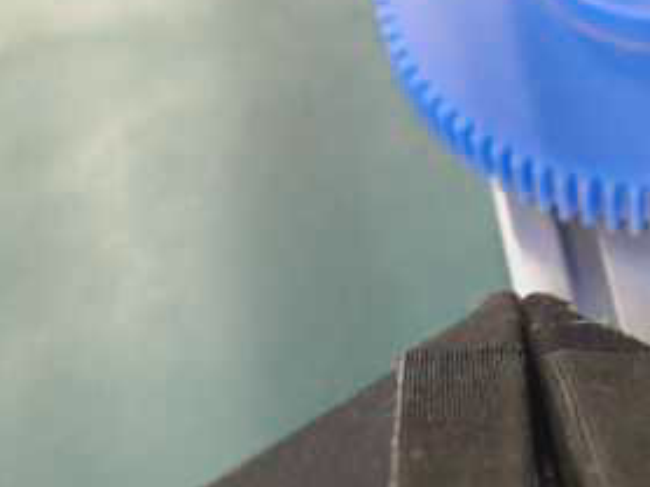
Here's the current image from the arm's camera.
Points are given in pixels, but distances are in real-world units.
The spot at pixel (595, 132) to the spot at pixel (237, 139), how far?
0.110 m

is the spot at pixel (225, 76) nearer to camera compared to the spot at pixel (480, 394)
no

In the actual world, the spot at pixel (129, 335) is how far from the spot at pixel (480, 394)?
0.231 m

